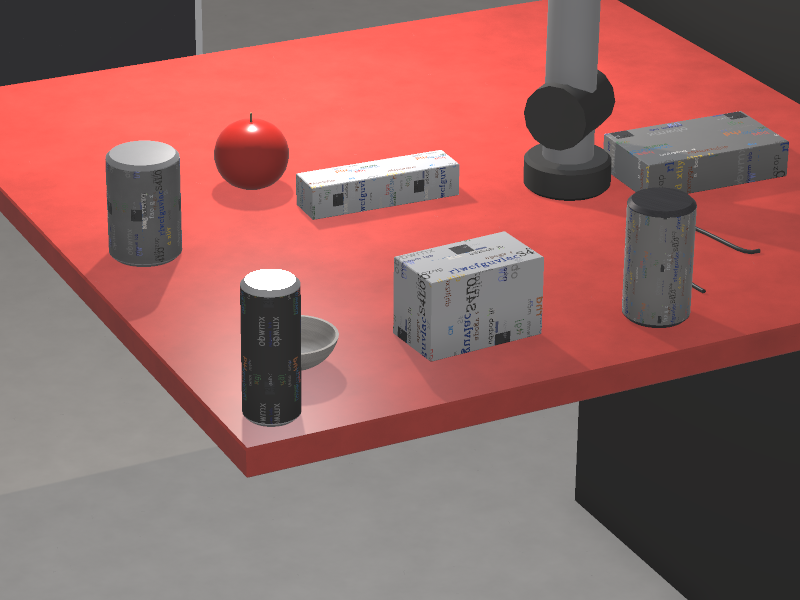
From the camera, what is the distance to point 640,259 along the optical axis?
8.418 ft

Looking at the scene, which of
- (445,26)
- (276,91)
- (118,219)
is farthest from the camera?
(445,26)

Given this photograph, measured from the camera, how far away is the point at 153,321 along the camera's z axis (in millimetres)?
2596

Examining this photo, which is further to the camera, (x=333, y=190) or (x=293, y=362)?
(x=333, y=190)

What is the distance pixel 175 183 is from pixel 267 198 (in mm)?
200

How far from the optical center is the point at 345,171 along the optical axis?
284.6 cm

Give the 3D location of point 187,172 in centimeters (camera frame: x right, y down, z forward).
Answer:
(-23.1, -13.8, 293.4)

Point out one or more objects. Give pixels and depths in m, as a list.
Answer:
- box (377,184): 2.836 m

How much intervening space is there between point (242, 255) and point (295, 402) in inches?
14.54

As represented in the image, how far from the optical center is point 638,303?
2585 millimetres

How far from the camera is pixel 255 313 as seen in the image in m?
2.354

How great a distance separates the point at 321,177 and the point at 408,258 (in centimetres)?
31.9

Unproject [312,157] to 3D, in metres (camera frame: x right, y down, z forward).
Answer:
(-0.096, -0.157, 2.977)

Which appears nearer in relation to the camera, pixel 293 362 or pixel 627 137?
pixel 293 362

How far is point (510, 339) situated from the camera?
2.561 m

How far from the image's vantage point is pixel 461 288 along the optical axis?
2.508 meters

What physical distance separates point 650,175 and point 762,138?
0.150m

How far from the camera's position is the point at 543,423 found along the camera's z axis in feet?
13.274
